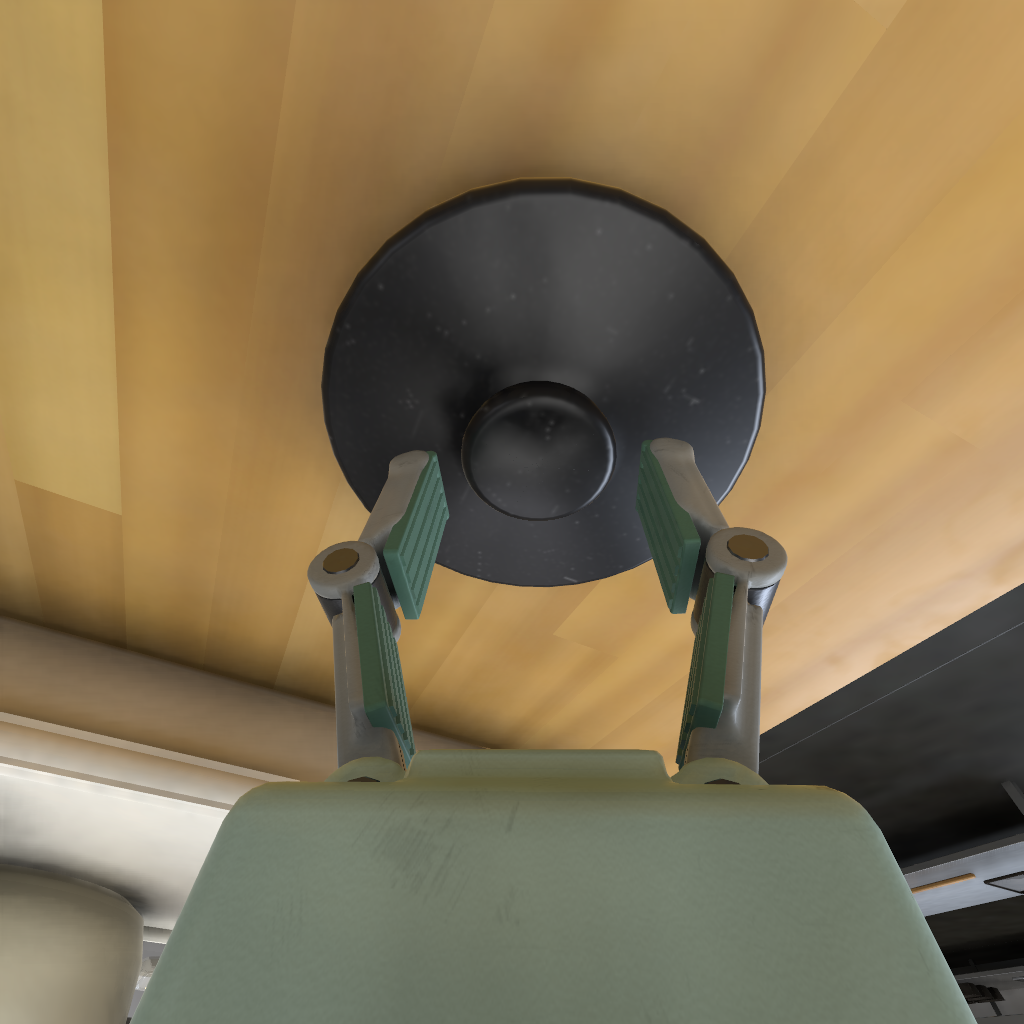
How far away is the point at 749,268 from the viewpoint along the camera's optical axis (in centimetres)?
14.8

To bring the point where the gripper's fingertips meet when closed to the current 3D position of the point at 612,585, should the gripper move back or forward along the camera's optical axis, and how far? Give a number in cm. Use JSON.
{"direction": "forward", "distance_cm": 10.2}

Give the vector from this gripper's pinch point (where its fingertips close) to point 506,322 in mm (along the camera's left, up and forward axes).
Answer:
(9, 52, 1)

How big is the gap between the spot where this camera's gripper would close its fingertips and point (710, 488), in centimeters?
7.2

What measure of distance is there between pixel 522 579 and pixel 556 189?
13.9 cm

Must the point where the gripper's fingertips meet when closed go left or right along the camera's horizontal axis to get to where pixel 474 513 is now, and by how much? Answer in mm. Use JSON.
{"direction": "left", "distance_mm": 22}

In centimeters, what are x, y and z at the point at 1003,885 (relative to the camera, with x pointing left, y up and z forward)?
(-255.0, -193.8, 247.2)

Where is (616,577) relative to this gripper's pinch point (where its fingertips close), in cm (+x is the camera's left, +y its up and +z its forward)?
(-4.4, -3.5, 9.9)

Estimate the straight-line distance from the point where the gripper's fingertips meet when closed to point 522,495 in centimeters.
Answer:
2.3

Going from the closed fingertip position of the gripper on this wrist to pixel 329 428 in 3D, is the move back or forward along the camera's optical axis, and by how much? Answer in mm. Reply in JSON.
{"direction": "forward", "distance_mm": 26}

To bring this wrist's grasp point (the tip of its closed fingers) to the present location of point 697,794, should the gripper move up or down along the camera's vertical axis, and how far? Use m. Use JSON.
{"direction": "down", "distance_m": 0.033}

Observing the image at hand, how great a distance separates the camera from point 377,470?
0.563ft

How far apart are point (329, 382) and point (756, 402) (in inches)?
5.33

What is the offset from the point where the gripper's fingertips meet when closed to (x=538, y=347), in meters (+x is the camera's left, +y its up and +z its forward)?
(0.000, 0.046, 0.004)

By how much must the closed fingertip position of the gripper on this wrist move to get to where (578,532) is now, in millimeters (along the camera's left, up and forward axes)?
(-18, -11, 48)

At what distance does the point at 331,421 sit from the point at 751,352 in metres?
0.134

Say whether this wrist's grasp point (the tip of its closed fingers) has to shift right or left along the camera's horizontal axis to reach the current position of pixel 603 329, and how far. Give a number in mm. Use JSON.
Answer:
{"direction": "right", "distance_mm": 18}

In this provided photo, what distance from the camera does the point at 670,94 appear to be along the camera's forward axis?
0.407ft

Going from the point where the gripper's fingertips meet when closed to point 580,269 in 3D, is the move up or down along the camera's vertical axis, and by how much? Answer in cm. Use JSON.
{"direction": "up", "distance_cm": 6.2}

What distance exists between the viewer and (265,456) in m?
0.199
